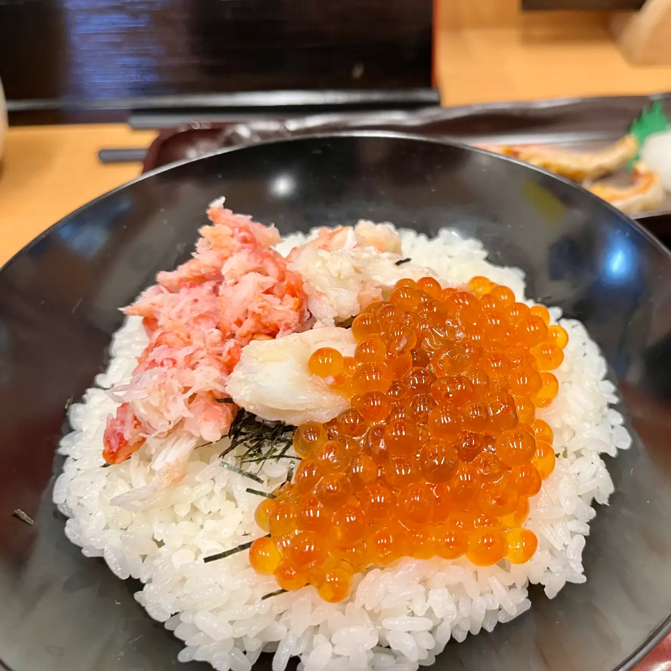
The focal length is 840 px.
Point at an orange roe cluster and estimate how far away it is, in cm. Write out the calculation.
Position in the image: (421, 441)
Edges: (295, 588), (534, 306)
Size in the image = √((534 − 295)² + (588 − 306)²) = 370 px
True size ≈ 7.3 cm
Distance = focal length × true size / size in the image = 840 × 7.3 / 370 = 16.6 cm
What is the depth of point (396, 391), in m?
0.172
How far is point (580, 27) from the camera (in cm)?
39.5
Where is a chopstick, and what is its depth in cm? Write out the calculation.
Position in the image: (122, 155)
Edges: (98, 156), (146, 153)
Size in the image = √((146 − 98)² + (156 − 153)²) = 48 px
True size ≈ 1.8 cm
Distance = focal length × true size / size in the image = 840 × 1.8 / 48 = 31.5 cm
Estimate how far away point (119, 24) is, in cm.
31.7
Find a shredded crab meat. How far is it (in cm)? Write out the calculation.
Position in the image: (202, 339)
Edges: (119, 462), (264, 226)
Size in the image = √((264 − 119)² + (462 − 226)²) = 277 px
True size ≈ 6.2 cm
Distance = focal length × true size / size in the image = 840 × 6.2 / 277 = 18.8 cm
